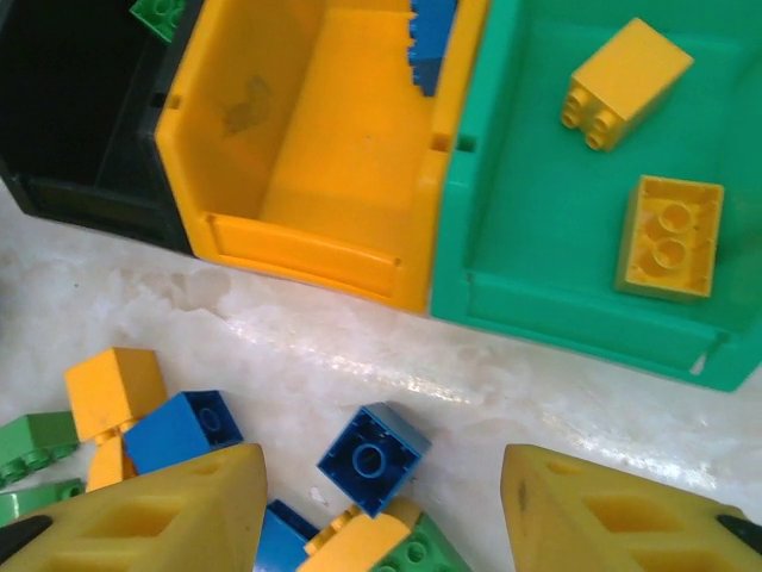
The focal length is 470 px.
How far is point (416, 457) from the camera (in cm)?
18.7
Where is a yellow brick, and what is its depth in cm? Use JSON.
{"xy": [628, 76], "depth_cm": 19.9}
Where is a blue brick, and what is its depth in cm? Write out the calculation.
Location: (374, 455)
Opposite edges: (343, 432), (404, 481)
Size in pixels = sqrt((404 - 343)^2 + (481 - 432)^2) = 78 px
Real size ≈ 3.1 cm
Distance = focal length * real size / size in pixels = 470 * 3.1 / 78 = 18.7 cm
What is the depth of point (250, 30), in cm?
21.9
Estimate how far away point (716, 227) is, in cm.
18.9
